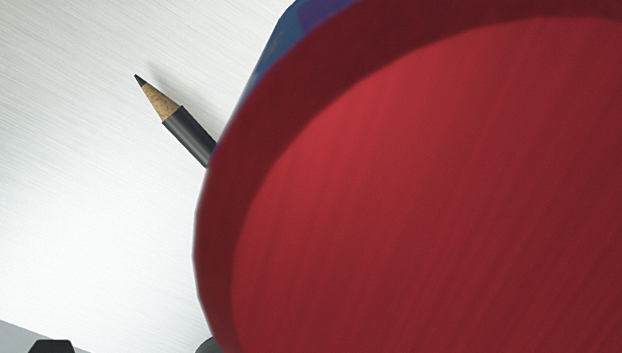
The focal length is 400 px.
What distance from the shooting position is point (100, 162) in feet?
0.55

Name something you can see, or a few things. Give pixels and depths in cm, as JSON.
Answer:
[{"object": "can", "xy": [436, 186], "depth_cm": 2.9}]

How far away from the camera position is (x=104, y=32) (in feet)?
0.48

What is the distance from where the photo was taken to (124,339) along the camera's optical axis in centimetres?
21.0

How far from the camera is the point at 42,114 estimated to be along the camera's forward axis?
0.523 feet

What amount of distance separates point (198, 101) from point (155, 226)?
2.49 inches

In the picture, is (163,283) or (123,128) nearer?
(123,128)

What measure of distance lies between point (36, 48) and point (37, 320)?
137 millimetres

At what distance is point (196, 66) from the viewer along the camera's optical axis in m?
0.15

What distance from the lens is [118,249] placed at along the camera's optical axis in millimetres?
187

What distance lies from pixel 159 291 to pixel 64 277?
4.4 centimetres

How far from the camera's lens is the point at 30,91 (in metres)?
0.15

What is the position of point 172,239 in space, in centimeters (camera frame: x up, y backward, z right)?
(-2.9, -18.6, -6.5)

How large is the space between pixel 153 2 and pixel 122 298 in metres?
0.14

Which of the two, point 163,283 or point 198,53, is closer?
point 198,53

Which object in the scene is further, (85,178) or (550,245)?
(85,178)

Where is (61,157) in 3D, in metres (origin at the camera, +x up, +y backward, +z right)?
(0.008, -0.167, -0.104)

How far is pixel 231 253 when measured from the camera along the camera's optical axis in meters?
0.03
